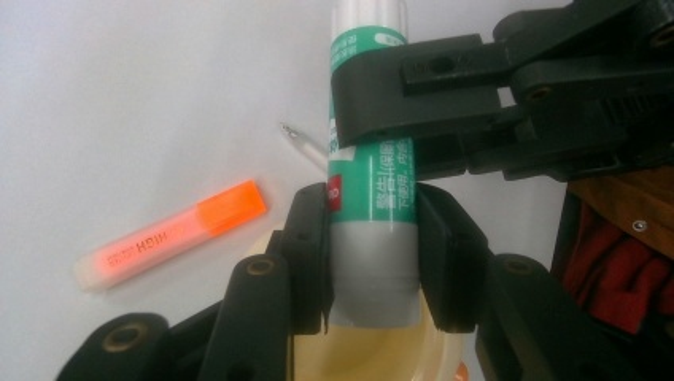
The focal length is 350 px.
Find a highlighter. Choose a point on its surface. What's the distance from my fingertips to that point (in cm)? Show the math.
Where the fingertips would meet: at (366, 213), depth ~ 11.4 cm
Highlighter: at (170, 234), depth ~ 21.6 cm
Ahead = object depth - fingertip depth = 21.6 - 11.4 = 10.2 cm
Right of the fingertips ~ -11.4 cm
Down from the fingertips ~ 2.0 cm
Total distance = sqrt(ahead**2 + right**2 + down**2) = sqrt(10.2**2 + (-11.4)**2 + 2.0**2) = 15.4 cm
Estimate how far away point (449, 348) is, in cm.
13.7
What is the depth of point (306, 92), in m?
0.259
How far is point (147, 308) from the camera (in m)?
0.218
